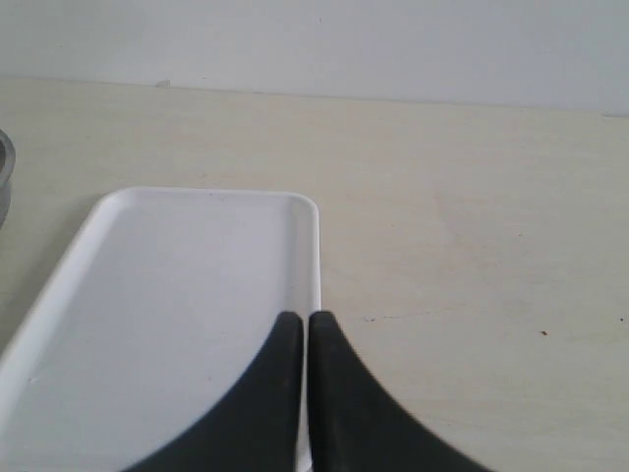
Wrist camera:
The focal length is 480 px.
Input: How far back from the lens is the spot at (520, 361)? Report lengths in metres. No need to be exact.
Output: roughly 0.33 m
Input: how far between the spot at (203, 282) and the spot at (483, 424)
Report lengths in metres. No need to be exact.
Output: roughly 0.22 m
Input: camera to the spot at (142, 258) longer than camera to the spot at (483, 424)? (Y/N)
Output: Y
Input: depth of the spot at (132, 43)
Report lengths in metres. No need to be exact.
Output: roughly 0.66 m
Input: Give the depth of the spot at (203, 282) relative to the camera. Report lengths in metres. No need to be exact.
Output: roughly 0.38 m
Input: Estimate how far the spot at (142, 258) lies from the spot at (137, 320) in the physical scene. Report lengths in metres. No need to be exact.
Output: roughly 0.07 m
